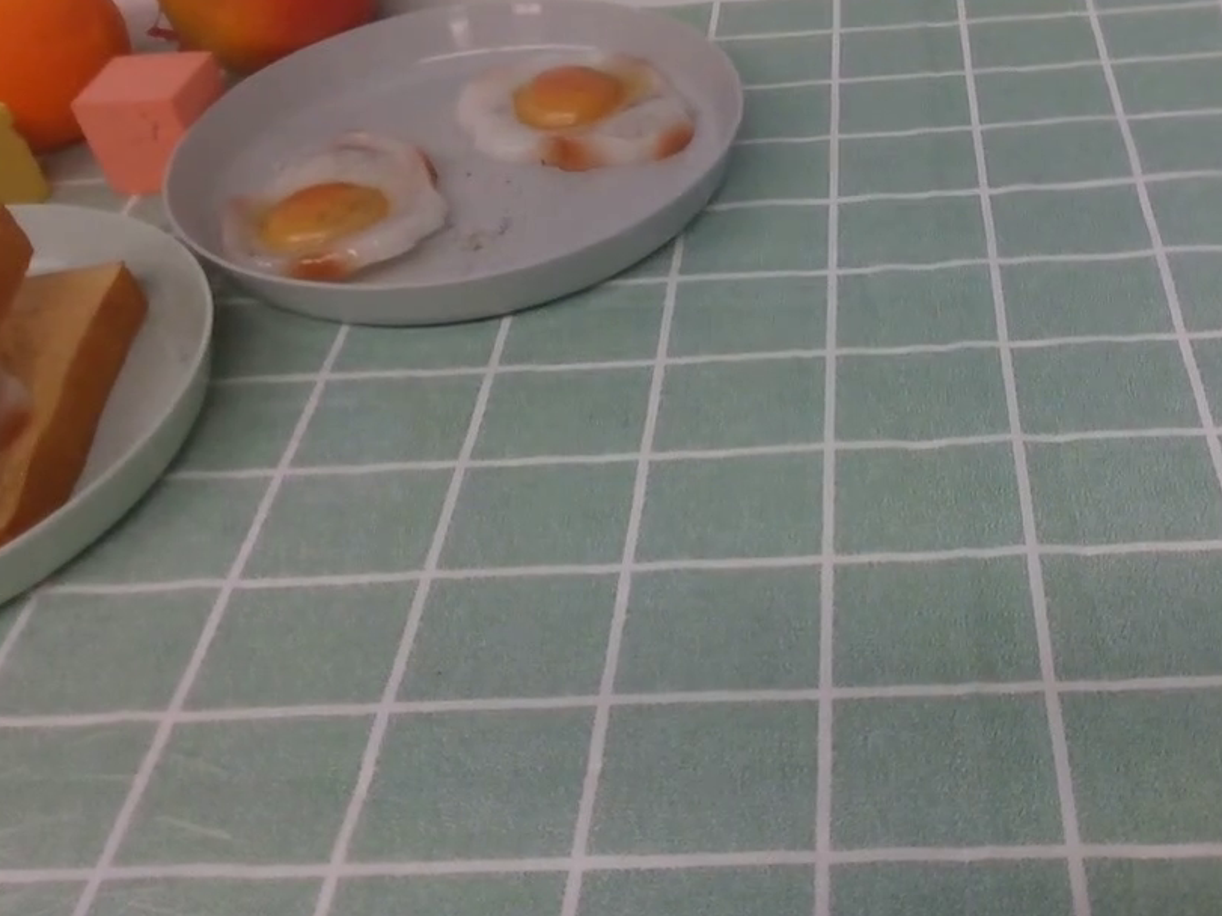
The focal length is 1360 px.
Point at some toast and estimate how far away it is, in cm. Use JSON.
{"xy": [76, 320], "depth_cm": 38.3}
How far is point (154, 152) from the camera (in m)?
0.458
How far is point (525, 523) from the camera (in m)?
0.335
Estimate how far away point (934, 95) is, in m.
0.475
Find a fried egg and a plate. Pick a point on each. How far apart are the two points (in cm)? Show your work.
Fried egg: pixel (571, 109), depth: about 46.7 cm
Plate: pixel (552, 229), depth: about 42.6 cm
Difference across the image: about 4.9 cm
Depth difference = 46.7 - 42.6 = 4.1 cm
Straight-line distance = sqrt(difference across the image^2 + depth difference^2) = sqrt(4.9^2 + 4.1^2) = 6.4 cm
